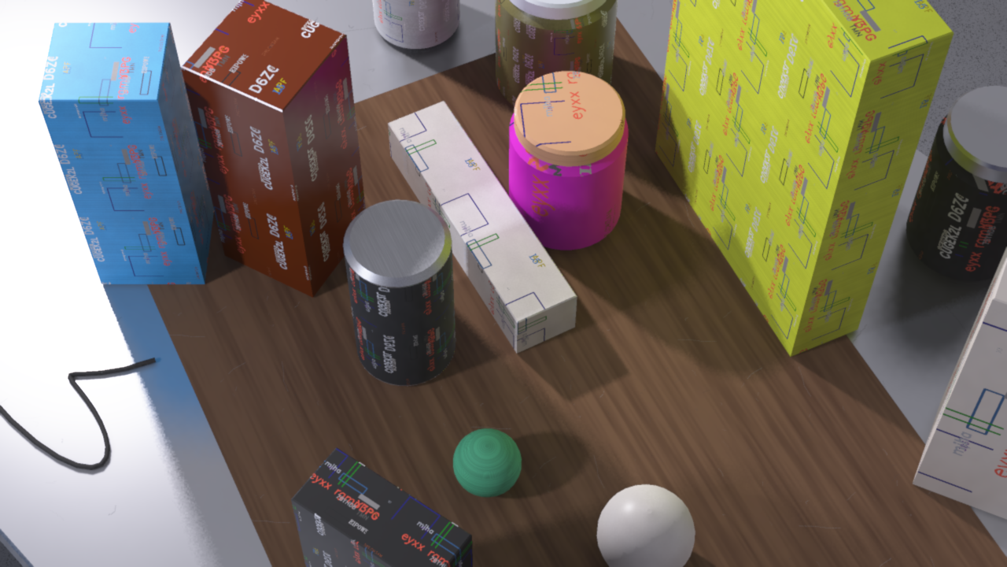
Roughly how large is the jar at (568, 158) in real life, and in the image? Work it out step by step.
Physical size ≈ 12.3 cm
Edge pixels: (568, 71), (568, 249)
Size in pixels = 249 − 71 = 178 px
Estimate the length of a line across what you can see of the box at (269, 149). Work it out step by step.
Physical size ≈ 10.1 cm
Edge pixels: (202, 157), (357, 139)
Size in pixels = √((357 − 202)² + (157 − 139)²) = 156 px
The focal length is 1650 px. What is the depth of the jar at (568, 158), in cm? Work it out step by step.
Distance from the camera = focal length × physical size / size in pixels = 1650 × 12.3 / 178 = 114.0 cm
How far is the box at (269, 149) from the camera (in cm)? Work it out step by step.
Distance from the camera = focal length × physical size / size in pixels = 1650 × 10.1 / 156 = 106.8 cm
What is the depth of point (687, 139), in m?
1.135
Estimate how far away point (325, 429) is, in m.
1.067
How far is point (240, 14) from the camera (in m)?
1.011
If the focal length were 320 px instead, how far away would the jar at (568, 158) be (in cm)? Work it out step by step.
Distance from the camera = focal length × physical size / size in pixels = 320 × 12.3 / 178 = 22.1 cm
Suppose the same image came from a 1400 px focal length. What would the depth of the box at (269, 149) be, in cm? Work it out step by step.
Distance from the camera = focal length × physical size / size in pixels = 1400 × 10.1 / 156 = 90.6 cm
